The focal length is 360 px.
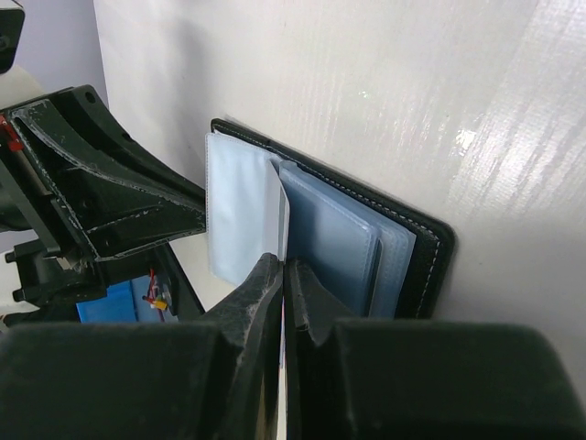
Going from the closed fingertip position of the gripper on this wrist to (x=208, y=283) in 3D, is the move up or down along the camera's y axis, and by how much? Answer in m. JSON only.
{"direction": "down", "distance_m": 0.040}

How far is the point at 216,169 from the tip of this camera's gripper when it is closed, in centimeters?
6.7

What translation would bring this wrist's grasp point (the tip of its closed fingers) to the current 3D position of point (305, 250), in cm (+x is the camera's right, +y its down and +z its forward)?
(0.8, -0.5, -0.7)

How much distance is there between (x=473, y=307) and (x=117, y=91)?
1.679 ft

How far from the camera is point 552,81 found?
7.5cm

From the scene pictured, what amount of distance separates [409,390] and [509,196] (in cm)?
7.5

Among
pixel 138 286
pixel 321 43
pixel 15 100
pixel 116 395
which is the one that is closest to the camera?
pixel 116 395

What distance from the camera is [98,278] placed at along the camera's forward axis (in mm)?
435

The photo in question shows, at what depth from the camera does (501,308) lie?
0.095 meters

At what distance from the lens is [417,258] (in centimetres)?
11.1

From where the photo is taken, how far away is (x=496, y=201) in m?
0.090

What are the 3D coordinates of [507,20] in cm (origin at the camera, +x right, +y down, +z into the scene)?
(4.8, -4.4, 7.9)

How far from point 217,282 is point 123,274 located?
0.230 m

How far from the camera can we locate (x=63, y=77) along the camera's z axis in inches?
22.71

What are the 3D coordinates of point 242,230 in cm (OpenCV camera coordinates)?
(-2.4, 0.7, 18.1)

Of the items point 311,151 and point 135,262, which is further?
point 135,262

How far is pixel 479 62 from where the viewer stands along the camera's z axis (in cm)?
8.6

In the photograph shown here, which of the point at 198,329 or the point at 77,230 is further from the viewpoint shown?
the point at 77,230

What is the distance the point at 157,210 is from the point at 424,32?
0.604 feet

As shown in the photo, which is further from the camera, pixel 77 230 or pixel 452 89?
pixel 77 230

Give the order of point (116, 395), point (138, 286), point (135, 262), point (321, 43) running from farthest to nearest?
point (138, 286)
point (135, 262)
point (321, 43)
point (116, 395)

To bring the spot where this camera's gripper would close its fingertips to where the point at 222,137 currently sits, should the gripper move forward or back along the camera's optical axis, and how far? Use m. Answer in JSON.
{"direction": "forward", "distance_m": 0.032}

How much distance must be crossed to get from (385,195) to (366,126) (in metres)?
0.024

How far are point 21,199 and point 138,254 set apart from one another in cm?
27.2

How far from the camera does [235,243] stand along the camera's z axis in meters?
0.187

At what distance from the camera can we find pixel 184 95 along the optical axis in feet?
0.870

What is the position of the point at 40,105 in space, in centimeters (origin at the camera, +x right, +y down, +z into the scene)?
(-13.6, -6.1, 19.3)
